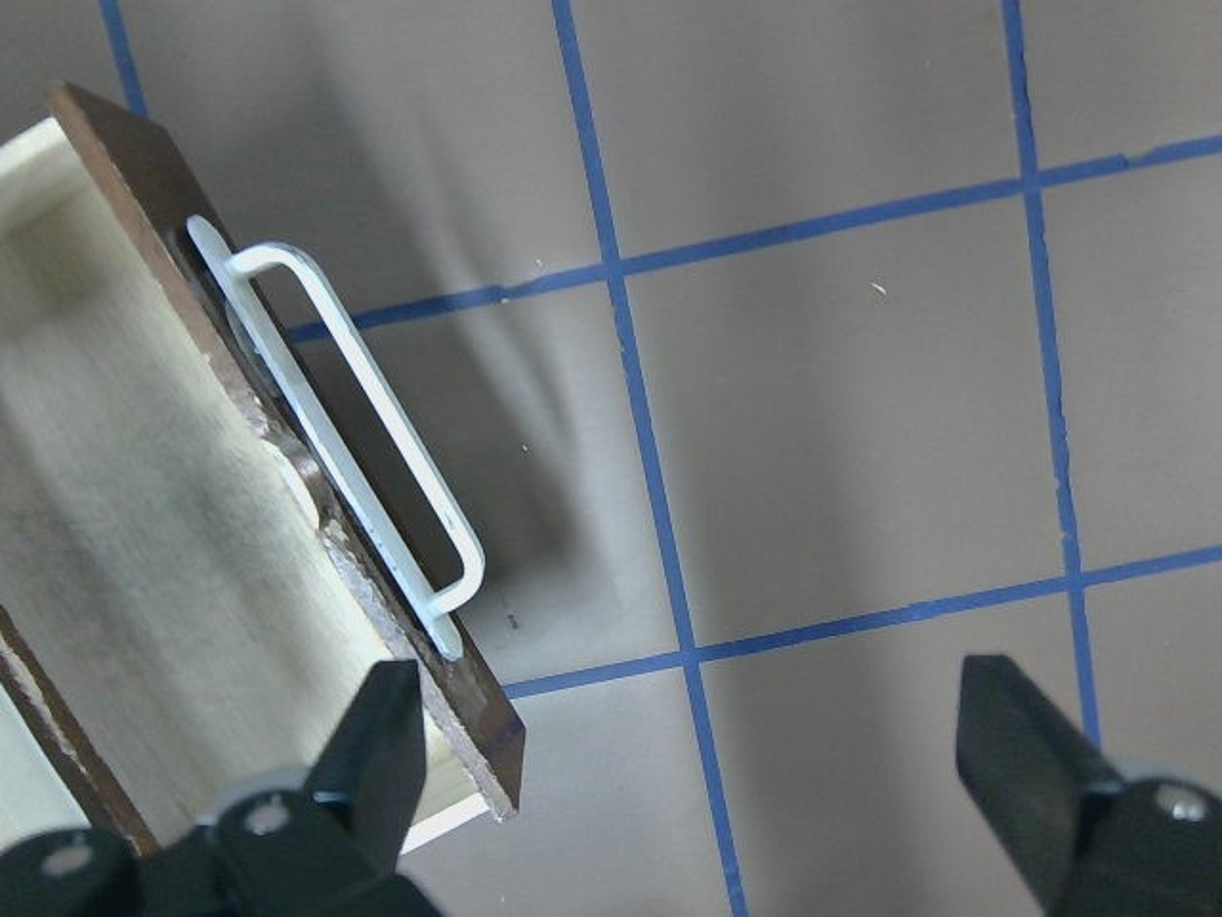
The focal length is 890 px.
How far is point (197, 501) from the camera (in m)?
0.40
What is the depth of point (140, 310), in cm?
38.1
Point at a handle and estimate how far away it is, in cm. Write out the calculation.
Position in the image: (231, 268)
Endpoints: (252, 247), (461, 603)
Span in pixels = sqrt((461 - 252)**2 + (603 - 247)**2) = 413 px
Real span ~ 16.2 cm
Distance = focal length * real span / span in pixels = 890 * 16.2 / 413 = 34.9 cm
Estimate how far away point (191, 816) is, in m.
0.42
